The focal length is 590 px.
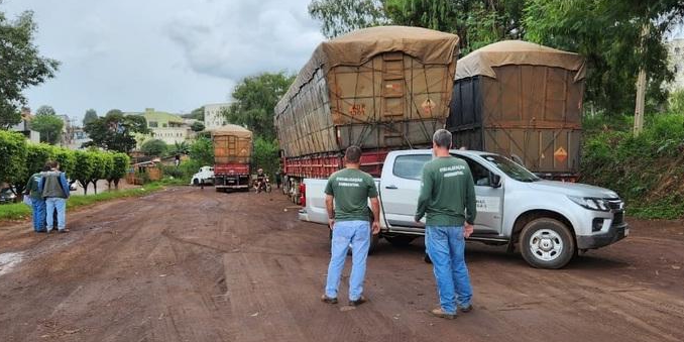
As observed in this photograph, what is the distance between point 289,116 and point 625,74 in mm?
12029

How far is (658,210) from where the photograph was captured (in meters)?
14.6

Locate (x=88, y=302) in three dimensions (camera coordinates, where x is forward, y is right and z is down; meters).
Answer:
(6.70, -2.86, 1.48)

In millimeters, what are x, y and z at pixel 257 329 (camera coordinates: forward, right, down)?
(5456, -774, 1455)

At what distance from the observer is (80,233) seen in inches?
532

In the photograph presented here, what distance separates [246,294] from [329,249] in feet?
12.0

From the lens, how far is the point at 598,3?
532 inches

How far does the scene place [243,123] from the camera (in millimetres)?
56754

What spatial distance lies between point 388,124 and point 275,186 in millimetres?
33769

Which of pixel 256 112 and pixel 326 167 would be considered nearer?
pixel 326 167

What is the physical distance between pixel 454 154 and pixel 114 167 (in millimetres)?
34842

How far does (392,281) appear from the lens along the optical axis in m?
7.57

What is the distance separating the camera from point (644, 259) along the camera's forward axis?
9.18 meters

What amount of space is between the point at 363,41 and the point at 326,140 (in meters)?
2.92

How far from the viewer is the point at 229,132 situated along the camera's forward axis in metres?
34.9

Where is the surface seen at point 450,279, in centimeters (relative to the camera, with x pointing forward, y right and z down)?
(574, 105, 105)

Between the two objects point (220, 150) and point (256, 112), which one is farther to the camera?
point (256, 112)

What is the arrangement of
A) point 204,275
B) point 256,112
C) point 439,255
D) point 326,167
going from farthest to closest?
point 256,112, point 326,167, point 204,275, point 439,255

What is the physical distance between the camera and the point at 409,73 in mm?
11947

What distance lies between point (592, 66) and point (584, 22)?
2.51 m

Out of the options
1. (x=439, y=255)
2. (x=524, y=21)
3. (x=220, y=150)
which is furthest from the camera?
(x=220, y=150)

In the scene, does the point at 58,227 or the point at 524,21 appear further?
the point at 524,21

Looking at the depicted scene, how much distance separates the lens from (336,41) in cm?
1190
